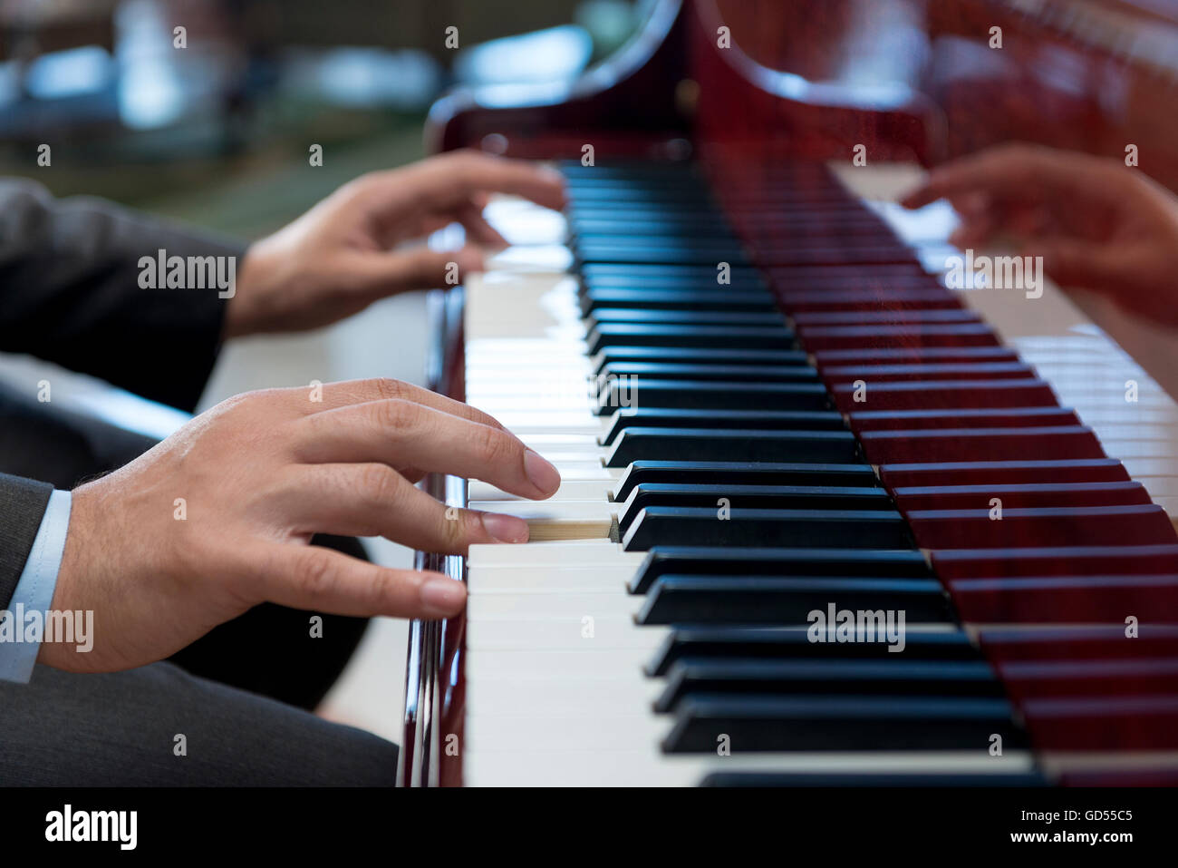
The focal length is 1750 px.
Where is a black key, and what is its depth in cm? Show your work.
Location: (843, 725)
Edges: (672, 727), (1016, 725)
Span in the image = sqrt((1016 - 672)^2 + (727 - 725)^2) = 344 px
Physical span ≈ 9.3 cm
Distance from the camera = focal length * physical span / span in the image = 1750 * 9.3 / 344 = 47.3 cm
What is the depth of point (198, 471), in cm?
53.3
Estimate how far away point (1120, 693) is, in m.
0.473
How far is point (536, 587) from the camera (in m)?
0.534
